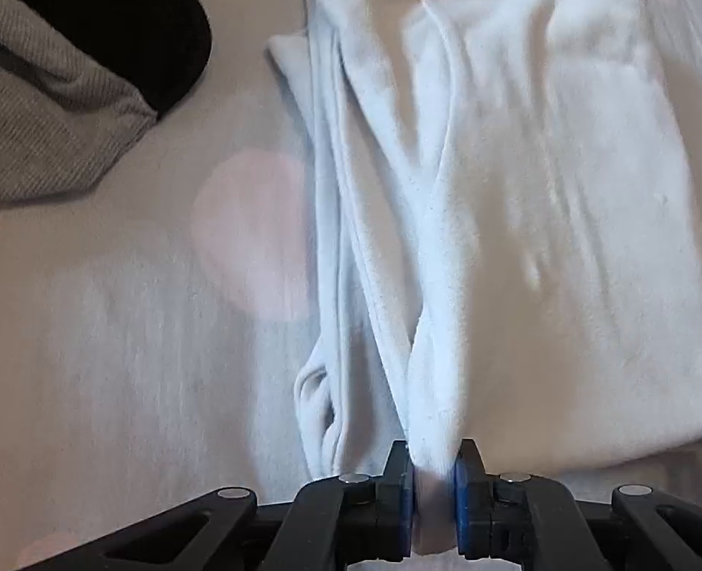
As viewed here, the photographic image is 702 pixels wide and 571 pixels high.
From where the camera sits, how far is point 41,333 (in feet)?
0.626

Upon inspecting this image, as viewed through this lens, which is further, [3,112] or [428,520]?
[3,112]

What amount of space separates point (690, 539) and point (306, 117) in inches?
8.73

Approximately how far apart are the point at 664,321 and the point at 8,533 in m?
0.297

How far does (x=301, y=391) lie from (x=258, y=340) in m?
0.027

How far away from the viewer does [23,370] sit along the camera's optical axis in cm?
18.5

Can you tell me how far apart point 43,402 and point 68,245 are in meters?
0.062

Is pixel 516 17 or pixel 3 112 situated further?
pixel 516 17

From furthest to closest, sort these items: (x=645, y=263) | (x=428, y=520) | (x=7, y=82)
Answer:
(x=645, y=263)
(x=7, y=82)
(x=428, y=520)

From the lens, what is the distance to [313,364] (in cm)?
21.7

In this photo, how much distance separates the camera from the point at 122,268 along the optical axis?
0.207m

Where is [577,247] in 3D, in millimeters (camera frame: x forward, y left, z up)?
(223, -97, 17)

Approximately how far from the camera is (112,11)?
204 mm

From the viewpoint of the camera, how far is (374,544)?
9.8cm

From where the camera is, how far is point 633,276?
0.227m

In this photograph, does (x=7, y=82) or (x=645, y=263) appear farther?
(x=645, y=263)

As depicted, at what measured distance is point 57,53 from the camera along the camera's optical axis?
19.0 cm

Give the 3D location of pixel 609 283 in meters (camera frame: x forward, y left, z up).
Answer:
(0.223, -0.113, 0.002)

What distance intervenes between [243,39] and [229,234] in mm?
102

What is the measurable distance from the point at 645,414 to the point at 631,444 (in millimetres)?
16

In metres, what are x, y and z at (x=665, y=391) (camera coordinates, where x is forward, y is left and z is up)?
(0.215, -0.141, -0.047)

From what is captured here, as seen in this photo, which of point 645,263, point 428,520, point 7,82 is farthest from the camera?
point 645,263

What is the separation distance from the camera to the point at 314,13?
252 mm
